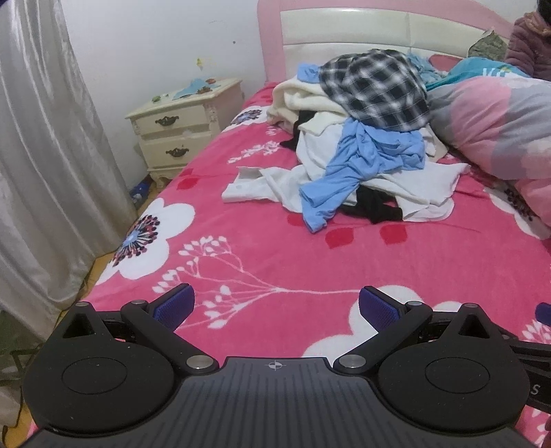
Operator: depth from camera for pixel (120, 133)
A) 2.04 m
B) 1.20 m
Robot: B) 1.20 m
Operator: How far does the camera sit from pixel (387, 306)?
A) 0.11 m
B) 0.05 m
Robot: A) 0.11 m
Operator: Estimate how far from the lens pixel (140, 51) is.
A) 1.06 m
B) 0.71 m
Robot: A) 1.06 m
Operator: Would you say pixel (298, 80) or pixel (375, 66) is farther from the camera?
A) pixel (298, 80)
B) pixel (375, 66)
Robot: A) pixel (298, 80)
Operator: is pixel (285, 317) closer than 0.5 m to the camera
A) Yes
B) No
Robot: A) Yes
